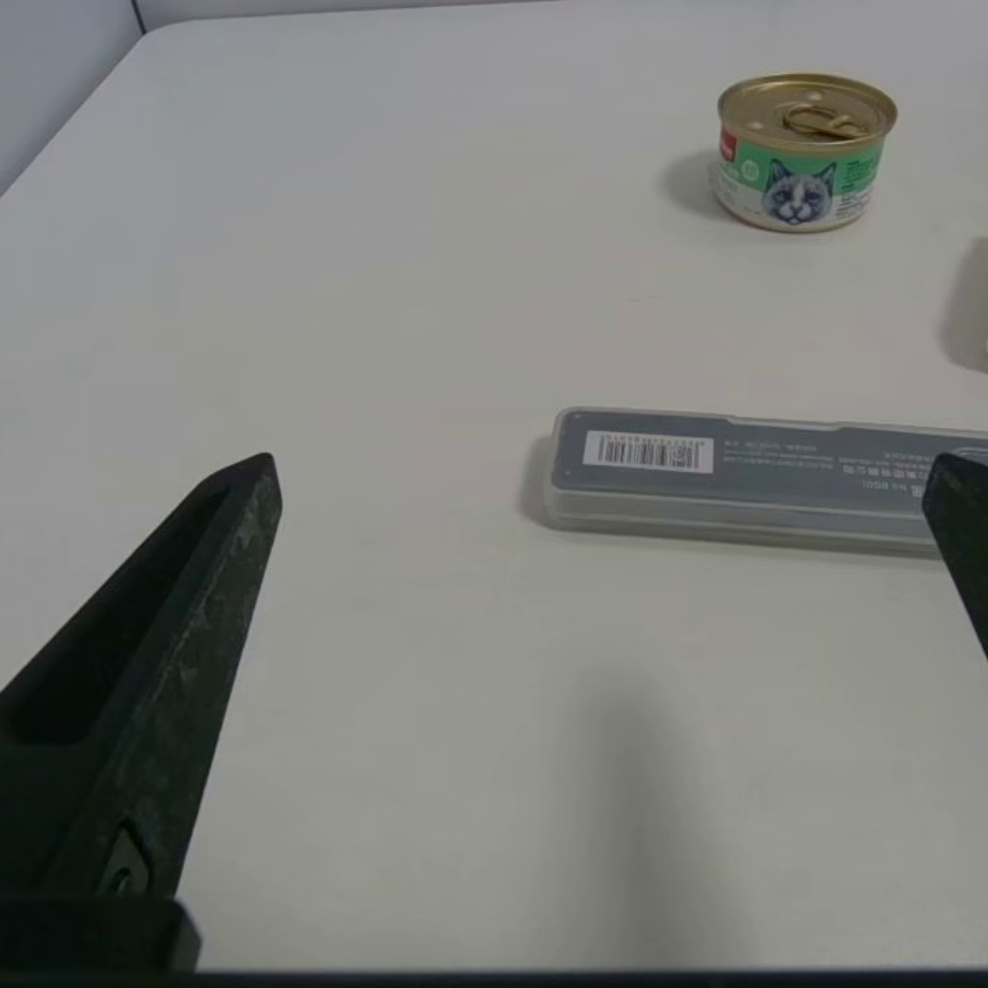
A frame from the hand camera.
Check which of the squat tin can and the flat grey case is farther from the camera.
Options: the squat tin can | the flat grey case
the squat tin can

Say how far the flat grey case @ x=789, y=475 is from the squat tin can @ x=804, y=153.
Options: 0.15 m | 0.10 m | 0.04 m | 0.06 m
0.15 m

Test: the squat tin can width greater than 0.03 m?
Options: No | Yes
Yes

